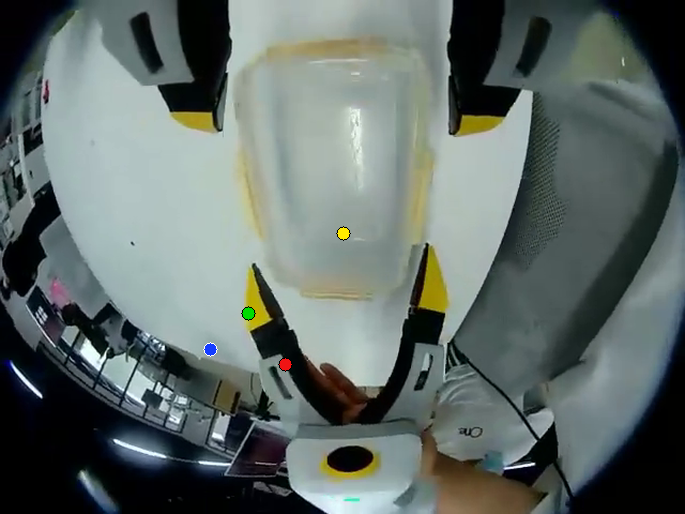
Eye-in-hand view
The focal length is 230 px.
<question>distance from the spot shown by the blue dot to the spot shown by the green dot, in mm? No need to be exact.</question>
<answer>About 564 mm</answer>
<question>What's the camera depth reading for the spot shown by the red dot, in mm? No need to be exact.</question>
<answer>About 131 mm</answer>
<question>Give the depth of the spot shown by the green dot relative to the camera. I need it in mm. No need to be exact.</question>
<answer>About 145 mm</answer>
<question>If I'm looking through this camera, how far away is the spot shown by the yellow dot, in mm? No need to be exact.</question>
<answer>About 238 mm</answer>
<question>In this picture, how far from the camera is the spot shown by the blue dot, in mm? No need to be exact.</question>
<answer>About 526 mm</answer>
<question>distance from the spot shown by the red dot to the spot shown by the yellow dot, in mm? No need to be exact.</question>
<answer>About 145 mm</answer>
